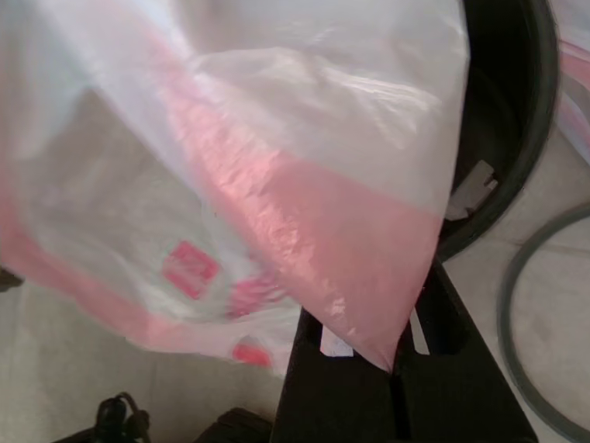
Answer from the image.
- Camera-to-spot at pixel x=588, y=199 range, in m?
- The depth is 0.47 m.
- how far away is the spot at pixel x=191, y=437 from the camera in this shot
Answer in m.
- I'd estimate 0.71 m.
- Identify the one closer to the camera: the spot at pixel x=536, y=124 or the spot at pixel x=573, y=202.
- the spot at pixel x=536, y=124
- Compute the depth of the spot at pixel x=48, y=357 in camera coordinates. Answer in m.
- That's 0.84 m.
